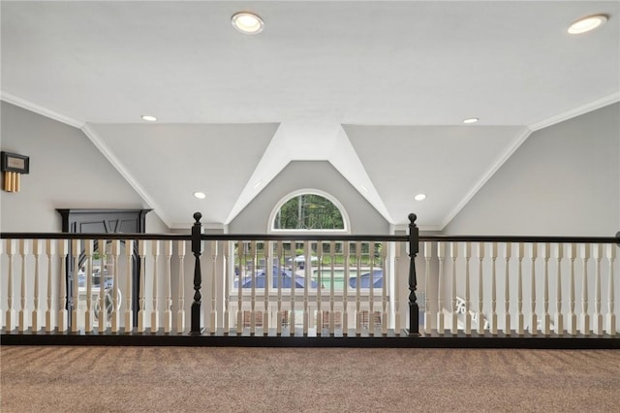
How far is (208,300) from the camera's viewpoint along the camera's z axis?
620 cm

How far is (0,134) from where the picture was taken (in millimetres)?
2930

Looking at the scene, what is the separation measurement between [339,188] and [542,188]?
3.64m

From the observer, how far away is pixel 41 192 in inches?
133

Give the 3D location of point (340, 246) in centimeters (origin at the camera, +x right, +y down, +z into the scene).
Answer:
(62, 81, 630)

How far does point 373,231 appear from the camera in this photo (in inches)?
263

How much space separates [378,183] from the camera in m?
5.00

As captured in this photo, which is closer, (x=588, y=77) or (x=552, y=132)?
(x=588, y=77)

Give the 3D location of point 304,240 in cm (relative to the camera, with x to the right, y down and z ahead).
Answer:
(-4, 27, 240)

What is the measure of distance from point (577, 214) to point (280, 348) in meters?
3.36

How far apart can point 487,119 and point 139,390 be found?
4086mm

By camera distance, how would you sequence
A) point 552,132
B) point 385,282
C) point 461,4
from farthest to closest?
1. point 552,132
2. point 385,282
3. point 461,4

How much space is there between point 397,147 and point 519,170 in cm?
164

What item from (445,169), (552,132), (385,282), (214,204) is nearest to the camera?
(385,282)

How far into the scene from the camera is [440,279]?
94.3 inches

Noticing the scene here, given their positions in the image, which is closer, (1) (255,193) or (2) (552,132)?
(2) (552,132)

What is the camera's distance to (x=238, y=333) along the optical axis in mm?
2311

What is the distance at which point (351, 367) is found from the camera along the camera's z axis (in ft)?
6.49

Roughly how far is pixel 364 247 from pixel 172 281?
4.04 m

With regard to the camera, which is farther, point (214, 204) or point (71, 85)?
point (214, 204)

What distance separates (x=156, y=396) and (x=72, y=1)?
2.16 metres

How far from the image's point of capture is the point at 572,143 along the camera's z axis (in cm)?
338

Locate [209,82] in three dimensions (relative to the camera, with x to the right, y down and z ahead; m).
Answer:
(-0.84, -1.04, 2.62)
